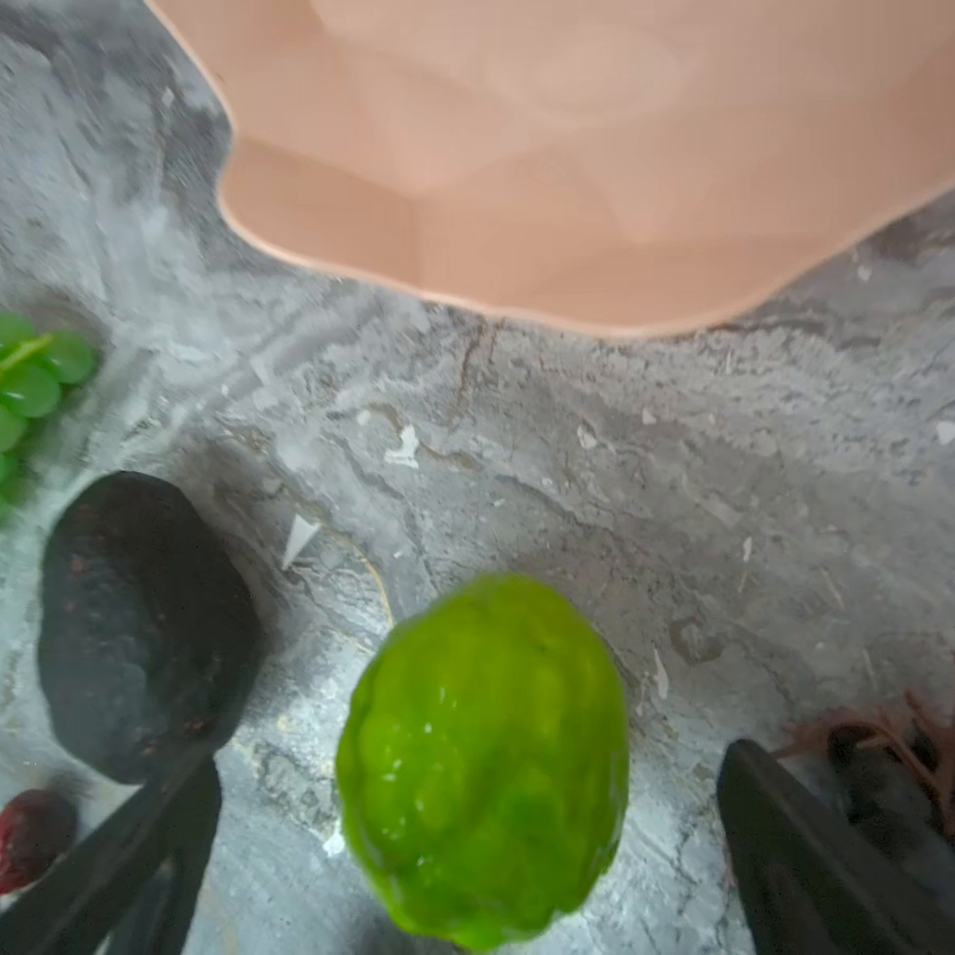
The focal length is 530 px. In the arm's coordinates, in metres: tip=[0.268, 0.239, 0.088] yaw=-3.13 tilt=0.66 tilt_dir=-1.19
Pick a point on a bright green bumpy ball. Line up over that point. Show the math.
Bright green bumpy ball: at (482, 754)
Going straight down, the gripper lands at: (466, 760)
Error right in the image ≈ 0.003 m
Error up in the image ≈ 0.000 m
Image right, in the arm's axes = (cos(yaw), sin(yaw)) = (cos(-3.13), sin(-3.13)) = (-1.000, -0.012)
Image up, in the arm's axes = (-sin(yaw), cos(yaw)) = (0.012, -1.000)
Move = error right × image right + error up × image up = 0.003 × (-1.000, -0.012) + 0.000 × (0.012, -1.000) = (-0.003, 0.000) m
Goal = tip + move = (0.268, 0.239) + (-0.003, 0.000) = (0.265, 0.239) m
Length of the move = √((-0.003)² + 0.000²) = 0.003 m
Lined up to begin with (within 0.02 m)? 0.003 < 0.02, so yes
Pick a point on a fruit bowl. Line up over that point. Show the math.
Fruit bowl: at (599, 167)
Going straight down, the gripper lands at: (466, 760)
Error right in the image ≈ 0.029 m
Error up in the image ≈ 0.144 m
Image right, in the arm's axes = (cos(yaw), sin(yaw)) = (cos(-3.13), sin(-3.13)) = (-1.000, -0.012)
Image up, in the arm's axes = (-sin(yaw), cos(yaw)) = (0.012, -1.000)
Move = error right × image right + error up × image up = 0.029 × (-1.000, -0.012) + 0.144 × (0.012, -1.000) = (-0.027, -0.144) m
Goal = tip + move = (0.268, 0.239) + (-0.027, -0.144) = (0.241, 0.095) m
Length of the move = √((-0.027)² + (-0.144)²) = 0.147 m
Lined up to begin with (within 0.02 m)? 0.147 ≥ 0.02, so no
